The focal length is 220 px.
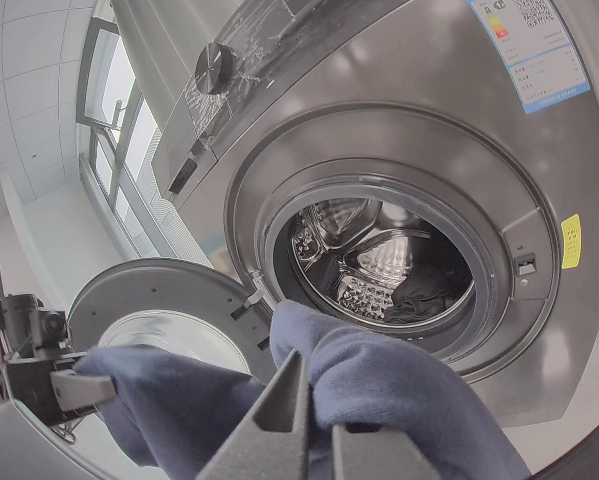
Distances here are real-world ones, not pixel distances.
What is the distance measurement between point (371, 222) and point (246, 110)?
0.412m

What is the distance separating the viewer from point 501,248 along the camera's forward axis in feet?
0.527

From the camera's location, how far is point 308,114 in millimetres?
189

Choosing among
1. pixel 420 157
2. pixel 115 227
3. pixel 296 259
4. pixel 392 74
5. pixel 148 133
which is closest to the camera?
pixel 392 74

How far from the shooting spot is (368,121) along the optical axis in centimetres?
16.9

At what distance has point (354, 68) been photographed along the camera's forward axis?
146mm

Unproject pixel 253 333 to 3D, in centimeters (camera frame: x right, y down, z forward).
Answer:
(-8.2, 16.5, 37.8)

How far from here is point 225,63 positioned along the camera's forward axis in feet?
0.607

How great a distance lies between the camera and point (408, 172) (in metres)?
0.179

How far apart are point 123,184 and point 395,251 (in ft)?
9.730

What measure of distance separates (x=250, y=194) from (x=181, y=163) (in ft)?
0.430

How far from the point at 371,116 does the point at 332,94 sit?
1.54 inches

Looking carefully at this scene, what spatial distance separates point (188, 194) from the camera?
0.365m

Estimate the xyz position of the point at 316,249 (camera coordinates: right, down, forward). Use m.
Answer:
(0.050, 0.028, 0.665)

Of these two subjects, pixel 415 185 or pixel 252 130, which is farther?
pixel 252 130

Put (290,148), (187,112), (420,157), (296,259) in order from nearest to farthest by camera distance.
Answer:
1. (420,157)
2. (290,148)
3. (187,112)
4. (296,259)

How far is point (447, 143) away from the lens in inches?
5.73

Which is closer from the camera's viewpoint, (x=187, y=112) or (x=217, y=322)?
(x=187, y=112)

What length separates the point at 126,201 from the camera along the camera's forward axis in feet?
7.775

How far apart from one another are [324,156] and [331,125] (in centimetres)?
3.3

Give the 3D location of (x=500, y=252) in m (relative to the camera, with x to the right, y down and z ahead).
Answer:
(0.189, 0.015, 0.162)

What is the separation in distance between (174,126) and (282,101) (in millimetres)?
207
